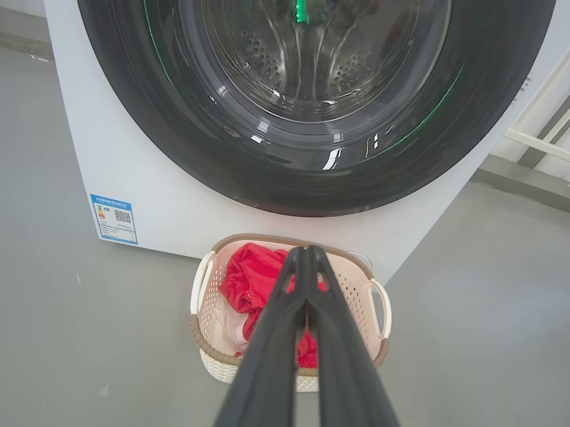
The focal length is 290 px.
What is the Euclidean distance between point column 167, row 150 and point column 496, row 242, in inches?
Around 40.9 inches, point to point.
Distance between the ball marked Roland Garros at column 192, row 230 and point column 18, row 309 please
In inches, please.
I can't spot any ball marked Roland Garros.
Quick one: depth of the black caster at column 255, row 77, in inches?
The camera can't see the black caster from here.
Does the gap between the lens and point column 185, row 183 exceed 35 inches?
no
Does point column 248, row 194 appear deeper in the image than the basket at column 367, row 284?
no
